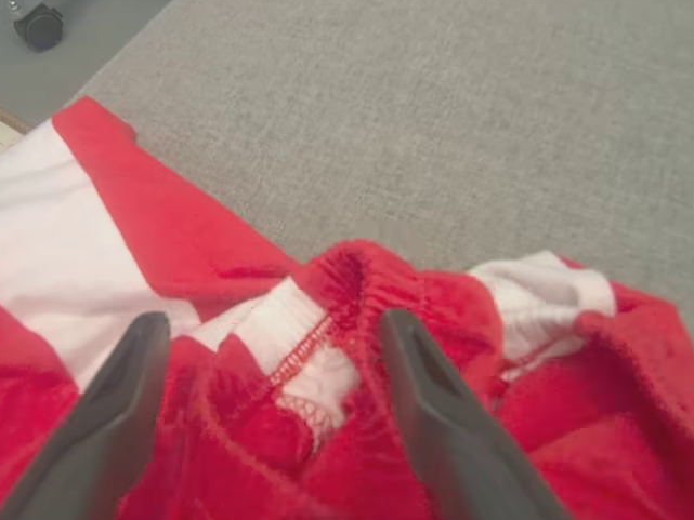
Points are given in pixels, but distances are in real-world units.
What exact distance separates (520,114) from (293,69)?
84 millimetres

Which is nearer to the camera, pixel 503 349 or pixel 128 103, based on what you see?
pixel 503 349

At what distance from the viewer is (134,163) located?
0.158m

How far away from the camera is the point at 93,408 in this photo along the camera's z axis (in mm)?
74

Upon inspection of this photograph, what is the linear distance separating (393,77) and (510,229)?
0.076 meters

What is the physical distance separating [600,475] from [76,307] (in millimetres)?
127

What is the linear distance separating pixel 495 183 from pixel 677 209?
0.054 metres

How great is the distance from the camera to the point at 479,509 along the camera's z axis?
6.8cm

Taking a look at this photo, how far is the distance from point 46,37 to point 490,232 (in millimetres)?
843

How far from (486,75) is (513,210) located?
62 mm

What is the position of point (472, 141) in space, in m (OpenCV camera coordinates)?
(0.041, -0.039, 0.184)

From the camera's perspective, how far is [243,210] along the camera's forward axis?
6.65 inches

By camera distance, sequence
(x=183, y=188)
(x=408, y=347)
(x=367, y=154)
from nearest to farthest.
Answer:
1. (x=408, y=347)
2. (x=183, y=188)
3. (x=367, y=154)

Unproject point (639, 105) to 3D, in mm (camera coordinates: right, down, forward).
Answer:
(100, -53, 195)

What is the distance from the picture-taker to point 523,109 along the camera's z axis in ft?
0.631

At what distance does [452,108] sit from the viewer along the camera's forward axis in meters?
0.192

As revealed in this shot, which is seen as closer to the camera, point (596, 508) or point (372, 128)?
point (596, 508)

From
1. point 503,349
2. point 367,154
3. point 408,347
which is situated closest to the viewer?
point 408,347

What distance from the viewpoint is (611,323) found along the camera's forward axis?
125mm

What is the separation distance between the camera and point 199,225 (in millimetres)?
143

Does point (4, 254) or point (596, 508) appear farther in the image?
point (4, 254)

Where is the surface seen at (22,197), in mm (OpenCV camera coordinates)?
(-97, -19, 149)

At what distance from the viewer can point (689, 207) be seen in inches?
6.77
